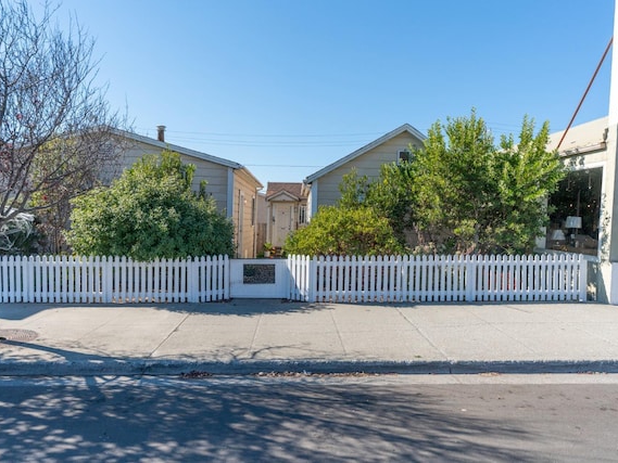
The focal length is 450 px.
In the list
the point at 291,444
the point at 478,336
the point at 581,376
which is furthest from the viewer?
the point at 478,336

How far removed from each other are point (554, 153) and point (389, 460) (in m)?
8.99

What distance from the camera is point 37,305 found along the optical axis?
891 centimetres

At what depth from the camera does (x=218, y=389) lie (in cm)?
500

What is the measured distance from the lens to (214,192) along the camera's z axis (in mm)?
13591

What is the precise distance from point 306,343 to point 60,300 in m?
5.68

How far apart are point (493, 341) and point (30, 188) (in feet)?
23.2

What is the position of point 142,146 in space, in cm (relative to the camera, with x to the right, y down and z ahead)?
(-491, -250, 1335)

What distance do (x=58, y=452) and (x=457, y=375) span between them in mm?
4280

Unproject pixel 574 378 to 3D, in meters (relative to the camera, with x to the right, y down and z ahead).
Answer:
(3.16, 1.76, 5.40)

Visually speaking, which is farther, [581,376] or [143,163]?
[143,163]

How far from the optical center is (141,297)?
9.14m

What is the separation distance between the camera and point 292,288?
9.46 metres

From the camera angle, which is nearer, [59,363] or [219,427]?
[219,427]

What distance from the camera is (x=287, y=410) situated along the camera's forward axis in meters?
4.42

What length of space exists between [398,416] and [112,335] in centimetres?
453

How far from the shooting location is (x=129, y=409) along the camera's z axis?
4.42 m

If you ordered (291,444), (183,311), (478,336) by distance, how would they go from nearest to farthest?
1. (291,444)
2. (478,336)
3. (183,311)

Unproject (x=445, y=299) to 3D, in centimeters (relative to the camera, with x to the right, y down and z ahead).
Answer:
(284, 142, 942)

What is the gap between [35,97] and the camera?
19.7 ft

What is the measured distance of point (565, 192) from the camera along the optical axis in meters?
11.1

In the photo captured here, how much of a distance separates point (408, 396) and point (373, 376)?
73cm

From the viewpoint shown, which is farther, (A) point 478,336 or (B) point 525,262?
(B) point 525,262
